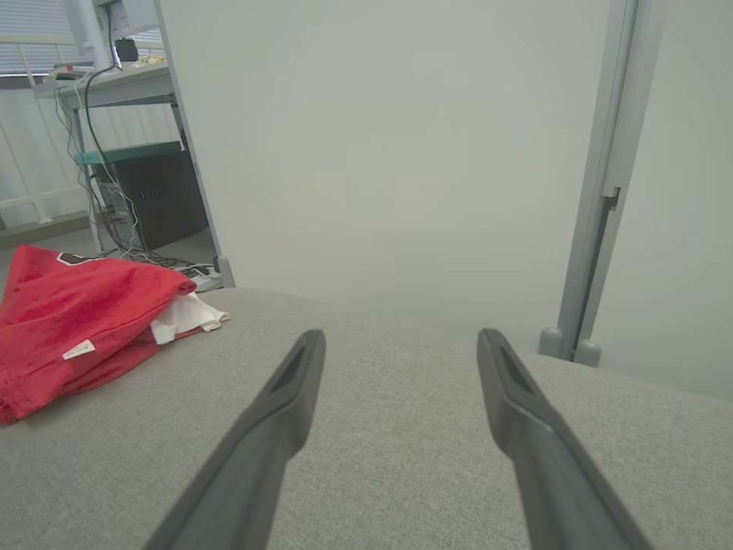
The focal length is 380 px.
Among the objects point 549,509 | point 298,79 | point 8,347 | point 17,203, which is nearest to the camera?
point 549,509

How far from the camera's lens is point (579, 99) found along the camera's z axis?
540 mm

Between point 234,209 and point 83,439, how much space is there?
0.827 metres

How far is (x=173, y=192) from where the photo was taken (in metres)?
2.275

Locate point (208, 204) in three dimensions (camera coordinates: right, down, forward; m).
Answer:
(-0.452, -0.201, 1.137)

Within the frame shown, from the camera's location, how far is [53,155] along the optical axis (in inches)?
113.95

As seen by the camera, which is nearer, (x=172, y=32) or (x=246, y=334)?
(x=246, y=334)

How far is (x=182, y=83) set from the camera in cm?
101.2

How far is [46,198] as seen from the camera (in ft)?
9.274

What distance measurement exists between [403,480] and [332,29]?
76.8 cm

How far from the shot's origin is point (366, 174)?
2.621ft

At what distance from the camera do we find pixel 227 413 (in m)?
0.340

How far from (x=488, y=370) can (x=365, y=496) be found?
20.5cm

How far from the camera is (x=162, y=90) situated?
1.257 metres

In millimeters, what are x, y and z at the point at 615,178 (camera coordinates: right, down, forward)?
(366, -143, 536)

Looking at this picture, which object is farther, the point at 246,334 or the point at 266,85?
the point at 266,85

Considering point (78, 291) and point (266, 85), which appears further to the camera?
point (266, 85)

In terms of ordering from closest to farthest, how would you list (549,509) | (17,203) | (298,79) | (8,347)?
(549,509), (8,347), (298,79), (17,203)

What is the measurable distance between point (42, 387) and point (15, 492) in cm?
9.8

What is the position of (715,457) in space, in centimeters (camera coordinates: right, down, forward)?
(26.8, 13.9, 25.2)

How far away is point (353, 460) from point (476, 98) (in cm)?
58.2

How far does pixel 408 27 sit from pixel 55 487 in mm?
746

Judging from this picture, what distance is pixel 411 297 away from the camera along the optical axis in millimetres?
844
